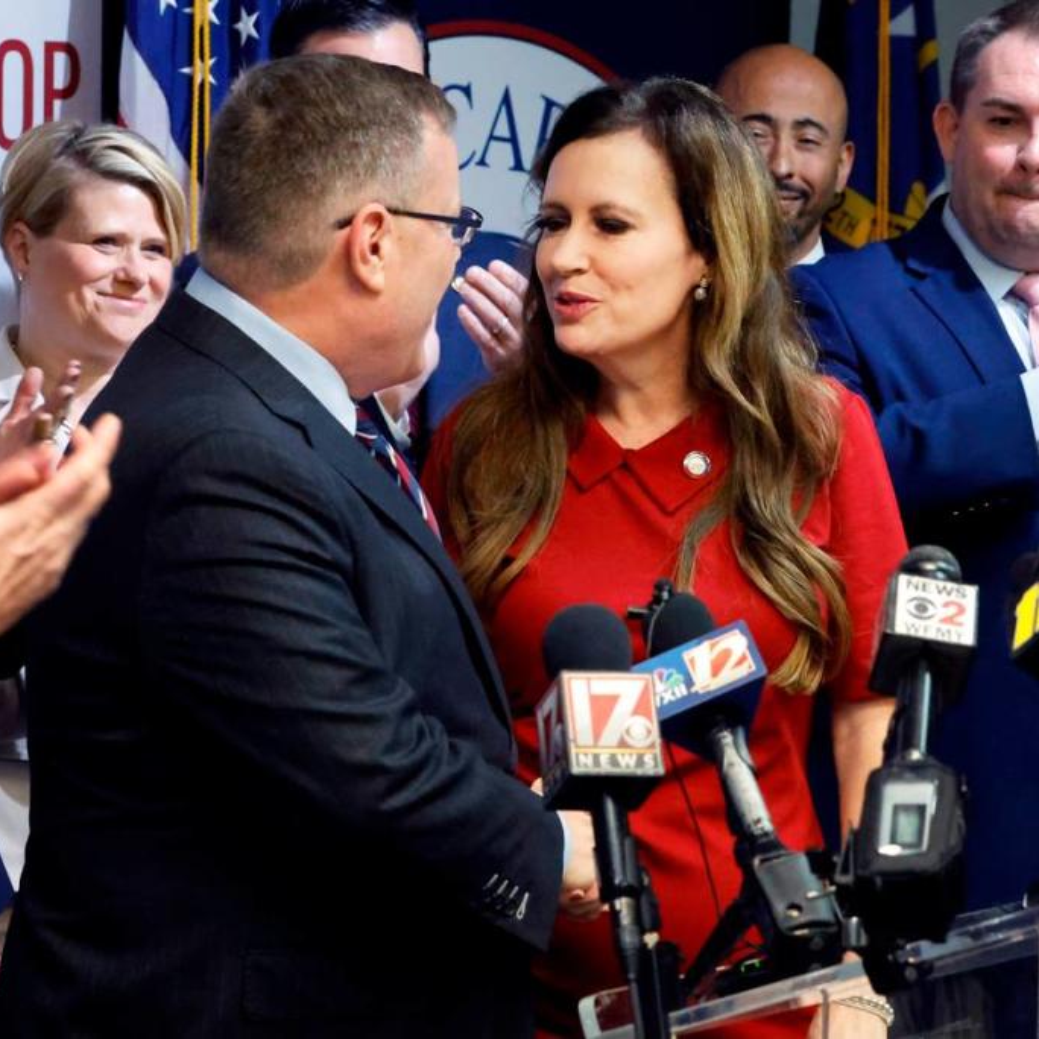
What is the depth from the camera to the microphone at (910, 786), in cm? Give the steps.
Opposite edges: (918, 547), (893, 991)
Actual span across the line of sight ≈ 38.5 cm
Span in the image = √((918 − 893)² + (991 − 547)²) = 445 px
Focal length ≈ 2300 px
Distance = focal length × actual span / span in the image = 2300 × 38.5 / 445 = 199.0 cm
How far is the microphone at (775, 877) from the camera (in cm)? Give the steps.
Opposite edges: (663, 581), (715, 973)
Actual span across the line of sight ≈ 36.2 cm
Span in the image = √((715 − 663)² + (973 − 581)²) = 395 px
Distance = focal length × actual span / span in the image = 2300 × 36.2 / 395 = 210.8 cm
